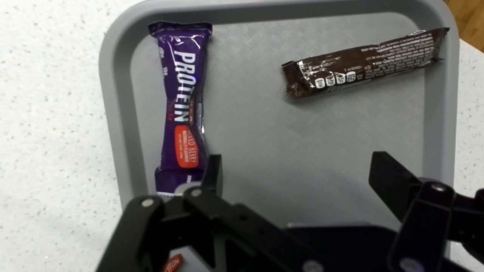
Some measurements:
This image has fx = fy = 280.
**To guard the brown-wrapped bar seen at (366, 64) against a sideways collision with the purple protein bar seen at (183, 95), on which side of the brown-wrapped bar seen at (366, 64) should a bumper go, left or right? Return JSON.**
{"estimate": "left"}

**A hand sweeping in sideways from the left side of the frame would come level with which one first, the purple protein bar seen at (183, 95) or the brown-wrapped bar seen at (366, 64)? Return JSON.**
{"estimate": "the purple protein bar"}

